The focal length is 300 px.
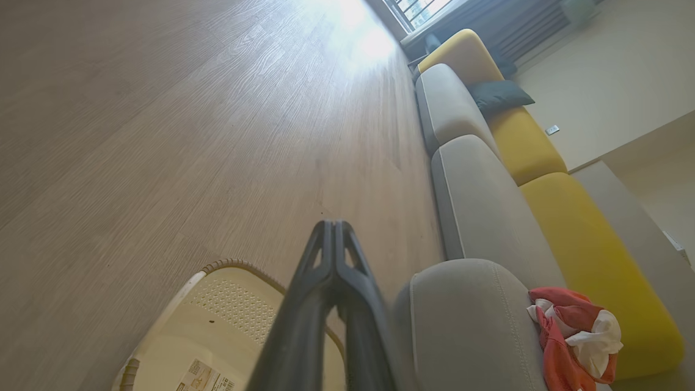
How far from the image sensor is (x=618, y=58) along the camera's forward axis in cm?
244.1

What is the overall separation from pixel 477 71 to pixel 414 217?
2014 millimetres

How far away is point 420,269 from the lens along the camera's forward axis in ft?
3.794

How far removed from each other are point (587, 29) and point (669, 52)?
93.9 cm

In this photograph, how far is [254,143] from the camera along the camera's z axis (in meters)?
0.793

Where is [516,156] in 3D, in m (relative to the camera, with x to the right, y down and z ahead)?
(1.176, -0.275, 2.087)

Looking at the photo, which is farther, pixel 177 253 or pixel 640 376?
pixel 640 376

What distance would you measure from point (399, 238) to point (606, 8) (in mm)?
3627

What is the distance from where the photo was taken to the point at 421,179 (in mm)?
1648

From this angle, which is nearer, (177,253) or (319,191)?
(177,253)

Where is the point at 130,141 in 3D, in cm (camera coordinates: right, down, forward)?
(-40.6, -10.1, 54.2)

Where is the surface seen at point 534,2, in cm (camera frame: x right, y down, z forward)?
(192.1, -199.5, 301.3)

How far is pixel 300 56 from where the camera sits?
1264 millimetres

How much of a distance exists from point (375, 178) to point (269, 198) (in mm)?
600

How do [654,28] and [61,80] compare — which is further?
[654,28]

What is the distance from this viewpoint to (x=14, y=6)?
484 millimetres

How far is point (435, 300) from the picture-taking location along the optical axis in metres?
0.727

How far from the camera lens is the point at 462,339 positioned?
63.0 cm

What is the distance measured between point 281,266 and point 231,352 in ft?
0.694

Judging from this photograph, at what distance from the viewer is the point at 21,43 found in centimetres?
47.0

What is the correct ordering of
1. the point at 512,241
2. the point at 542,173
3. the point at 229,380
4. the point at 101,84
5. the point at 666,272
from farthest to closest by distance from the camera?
the point at 542,173, the point at 666,272, the point at 512,241, the point at 101,84, the point at 229,380

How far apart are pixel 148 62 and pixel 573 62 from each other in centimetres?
347.3

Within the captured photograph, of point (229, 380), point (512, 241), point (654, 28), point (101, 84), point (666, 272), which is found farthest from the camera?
point (654, 28)
